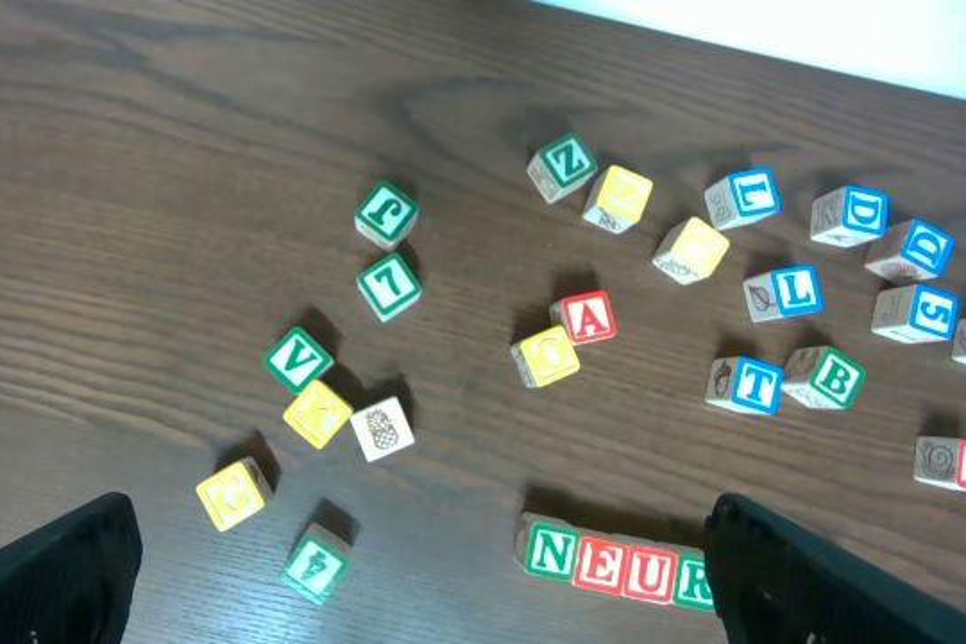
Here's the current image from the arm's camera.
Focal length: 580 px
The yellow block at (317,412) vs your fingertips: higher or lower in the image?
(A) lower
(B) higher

B

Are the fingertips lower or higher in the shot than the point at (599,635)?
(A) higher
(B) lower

A

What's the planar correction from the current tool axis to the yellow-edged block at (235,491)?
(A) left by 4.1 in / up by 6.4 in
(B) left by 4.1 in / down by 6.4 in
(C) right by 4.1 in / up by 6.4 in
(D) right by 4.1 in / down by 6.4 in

B

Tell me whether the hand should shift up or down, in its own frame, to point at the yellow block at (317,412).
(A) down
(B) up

A

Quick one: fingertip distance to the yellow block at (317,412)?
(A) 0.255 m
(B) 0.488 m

A

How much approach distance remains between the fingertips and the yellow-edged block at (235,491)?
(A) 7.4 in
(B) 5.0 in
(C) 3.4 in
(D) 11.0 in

A

